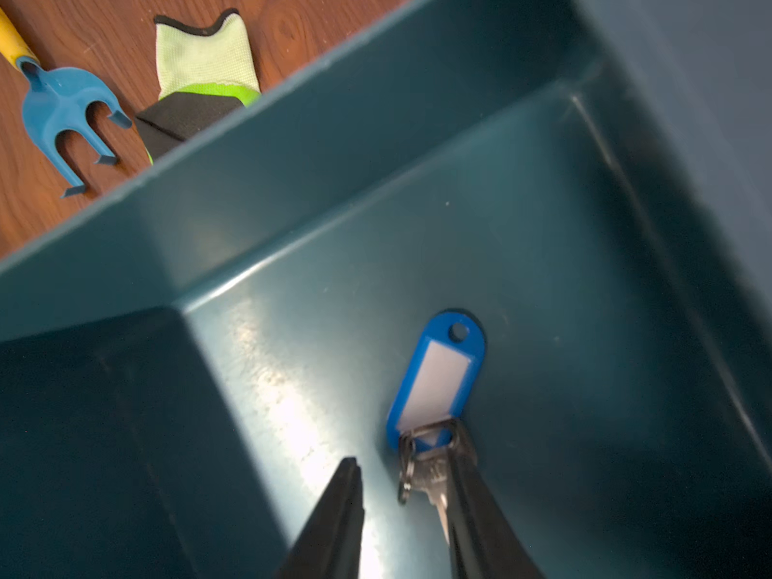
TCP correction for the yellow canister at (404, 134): Yellow canister not visible
